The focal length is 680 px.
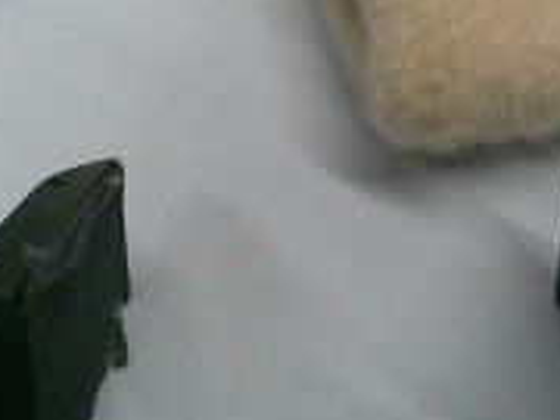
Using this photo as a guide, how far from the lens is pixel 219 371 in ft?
0.339

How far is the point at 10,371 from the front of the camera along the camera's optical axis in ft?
0.207

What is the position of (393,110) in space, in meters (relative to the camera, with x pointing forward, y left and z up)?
(0.105, -0.018, 0.016)

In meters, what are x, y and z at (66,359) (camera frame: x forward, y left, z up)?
(0.070, 0.022, -0.015)

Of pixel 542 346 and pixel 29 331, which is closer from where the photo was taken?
pixel 29 331

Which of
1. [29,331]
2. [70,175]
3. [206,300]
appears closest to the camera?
[29,331]

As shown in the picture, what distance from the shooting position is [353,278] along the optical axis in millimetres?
110

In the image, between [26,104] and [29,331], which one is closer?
[29,331]

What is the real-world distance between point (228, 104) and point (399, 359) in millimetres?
55

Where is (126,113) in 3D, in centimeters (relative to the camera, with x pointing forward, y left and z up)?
(12.4, 2.8, 1.8)

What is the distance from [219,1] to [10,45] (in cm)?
4.2

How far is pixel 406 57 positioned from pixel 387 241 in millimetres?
30

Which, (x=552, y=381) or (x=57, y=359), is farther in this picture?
(x=552, y=381)

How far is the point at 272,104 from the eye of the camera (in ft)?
0.410

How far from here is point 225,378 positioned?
10.3cm

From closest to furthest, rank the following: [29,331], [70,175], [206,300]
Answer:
1. [29,331]
2. [70,175]
3. [206,300]

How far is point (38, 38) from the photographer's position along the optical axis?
132 mm

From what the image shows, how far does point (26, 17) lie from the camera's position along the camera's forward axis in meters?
0.134

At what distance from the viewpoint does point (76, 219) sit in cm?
7.5

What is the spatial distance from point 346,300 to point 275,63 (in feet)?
0.160

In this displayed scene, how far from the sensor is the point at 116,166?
0.297 ft

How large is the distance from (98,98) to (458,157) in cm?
6.7
